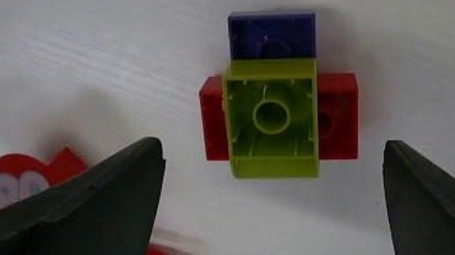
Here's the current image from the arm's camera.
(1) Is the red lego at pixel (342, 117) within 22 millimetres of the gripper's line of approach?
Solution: no
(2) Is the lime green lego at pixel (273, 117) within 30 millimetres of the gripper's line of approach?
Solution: yes
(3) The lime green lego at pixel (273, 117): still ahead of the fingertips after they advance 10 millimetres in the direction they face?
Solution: yes
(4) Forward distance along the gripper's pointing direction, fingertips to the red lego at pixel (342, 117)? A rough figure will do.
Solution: 4 centimetres
